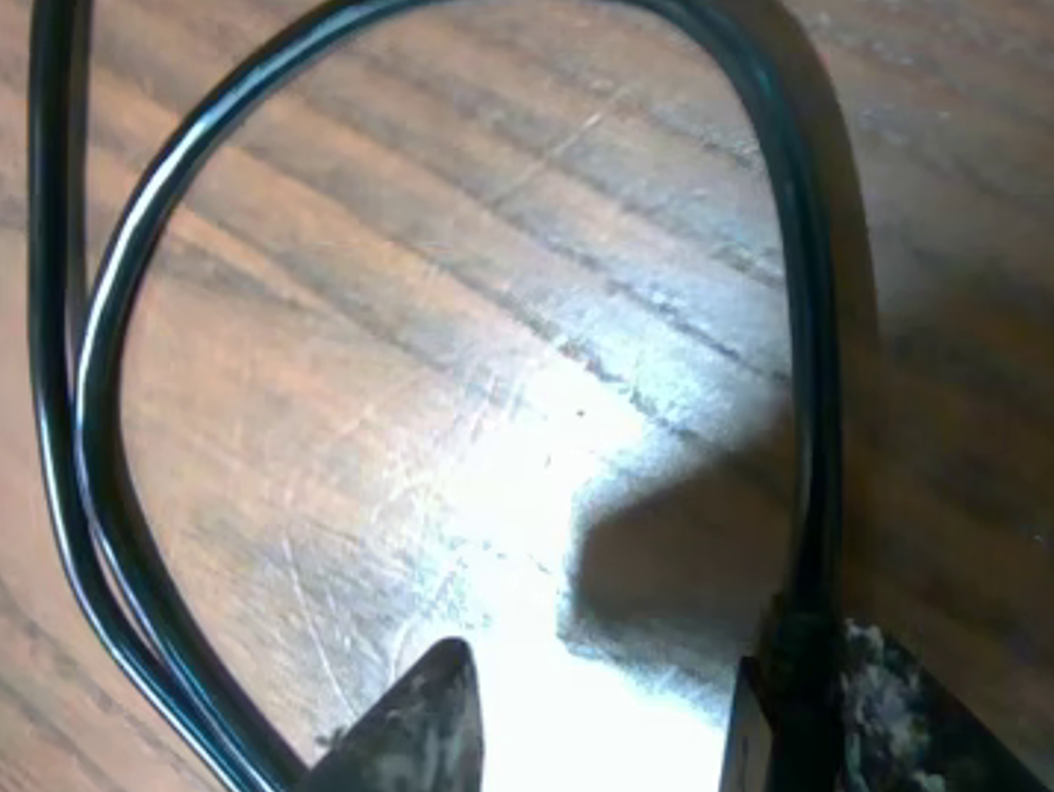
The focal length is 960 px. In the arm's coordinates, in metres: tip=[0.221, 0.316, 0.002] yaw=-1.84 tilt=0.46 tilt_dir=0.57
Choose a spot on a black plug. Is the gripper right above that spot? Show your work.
Black plug: at (781, 728)
Where the gripper would land: (674, 686)
Gap right in the image ≈ 0.015 m
Gap up in the image ≈ 0.005 m, ignoring height (the point only appears below the landing spot because of the viewpoint)
Image right, in the arm's axes = (cos(yaw), sin(yaw)) = (cos(-1.84), sin(-1.84)) = (-0.266, -0.964)
Image up, in the arm's axes = (-sin(yaw), cos(yaw)) = (0.964, -0.266)
Move = gap right × image right + gap up × image up = 0.015 × (-0.266, -0.964) + 0.005 × (0.964, -0.266) = (0.001, -0.016) m
New position = tip + move = (0.221, 0.316) + (0.001, -0.016) = (0.222, 0.300) m
Length of the move = √(0.001² + (-0.016)²) = 0.016 m
Lined up (within 0.02 m)? 0.016 < 0.02, so yes
